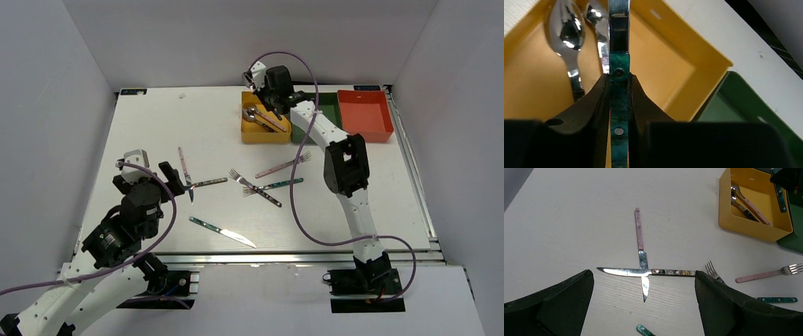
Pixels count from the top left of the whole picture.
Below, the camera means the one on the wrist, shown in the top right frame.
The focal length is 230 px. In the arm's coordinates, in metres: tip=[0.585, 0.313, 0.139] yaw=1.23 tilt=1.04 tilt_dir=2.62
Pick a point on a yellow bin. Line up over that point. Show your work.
Yellow bin: at (676, 56)
Where the gripper would land: (619, 79)
Gap right in the picture ≈ 0.105 m
Gap up in the picture ≈ 0.032 m
Picture right, in the arm's axes = (cos(yaw), sin(yaw)) = (cos(1.23), sin(1.23)) = (0.334, 0.942)
Picture up, in the arm's axes = (-sin(yaw), cos(yaw)) = (-0.942, 0.334)
Move = gap right × picture right + gap up × picture up = 0.105 × (0.334, 0.942) + 0.032 × (-0.942, 0.334) = (0.005, 0.110) m
New position = tip + move = (0.585, 0.313) + (0.005, 0.110) = (0.590, 0.423) m
Distance to move = √(0.005² + 0.110²) = 0.110 m
Lined up before moving (within 0.02 m)? 0.110 ≥ 0.02, so no
